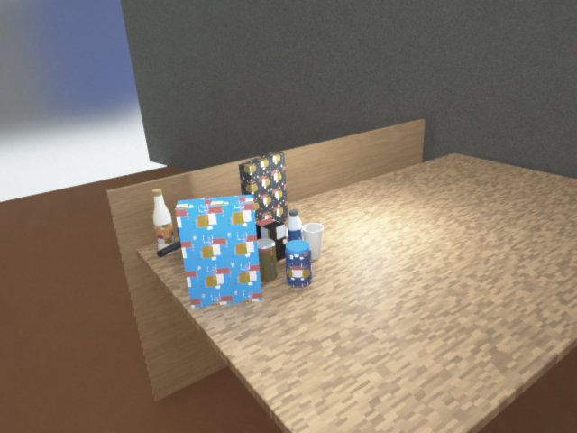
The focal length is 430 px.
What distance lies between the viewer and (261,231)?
141.8 centimetres

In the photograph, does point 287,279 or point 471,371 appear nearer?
point 471,371

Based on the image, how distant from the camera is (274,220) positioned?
4.736 feet

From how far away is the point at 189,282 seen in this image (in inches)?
46.77

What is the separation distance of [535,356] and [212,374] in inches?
65.94

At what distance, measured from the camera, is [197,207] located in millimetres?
1106

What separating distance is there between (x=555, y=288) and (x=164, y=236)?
1.222m

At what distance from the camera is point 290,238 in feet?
4.796

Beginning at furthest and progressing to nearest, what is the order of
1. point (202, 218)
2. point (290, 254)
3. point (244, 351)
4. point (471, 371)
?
1. point (290, 254)
2. point (202, 218)
3. point (244, 351)
4. point (471, 371)

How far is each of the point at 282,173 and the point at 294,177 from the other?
53.5cm

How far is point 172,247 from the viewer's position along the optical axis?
1.329m

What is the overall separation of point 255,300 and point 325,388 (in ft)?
1.235

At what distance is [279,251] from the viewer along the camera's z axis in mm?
1434

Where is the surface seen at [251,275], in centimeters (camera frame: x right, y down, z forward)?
(-10.4, 16.4, 119.9)

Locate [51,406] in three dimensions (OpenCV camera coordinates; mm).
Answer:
(-1157, 927, 2115)

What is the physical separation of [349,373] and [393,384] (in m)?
0.096

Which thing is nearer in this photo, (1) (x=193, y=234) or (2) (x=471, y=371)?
(2) (x=471, y=371)

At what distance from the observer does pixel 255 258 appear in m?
1.179

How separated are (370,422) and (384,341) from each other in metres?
0.245

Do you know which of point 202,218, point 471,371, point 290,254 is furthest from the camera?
point 290,254

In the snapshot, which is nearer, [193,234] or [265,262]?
[193,234]

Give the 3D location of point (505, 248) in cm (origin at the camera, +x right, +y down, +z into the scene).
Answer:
(72.3, 10.7, 144.4)

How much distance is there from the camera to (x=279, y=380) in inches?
37.44
